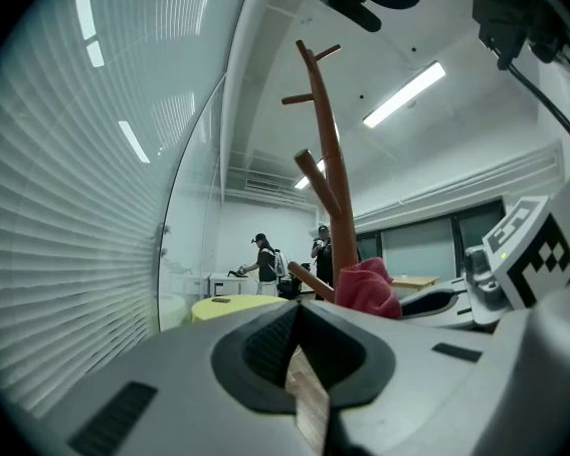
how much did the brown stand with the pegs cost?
i can't tell what it cost from a photo.

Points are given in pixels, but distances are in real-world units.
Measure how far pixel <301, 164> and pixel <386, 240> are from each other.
~13.1ft

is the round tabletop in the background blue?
no, it's yellow.

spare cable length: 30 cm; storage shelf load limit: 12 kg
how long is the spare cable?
it's 30 cm long.

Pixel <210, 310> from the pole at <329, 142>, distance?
Roughly 3.7ft in a straight line.

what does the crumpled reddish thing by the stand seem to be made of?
it looks like it's made of soft fabric.

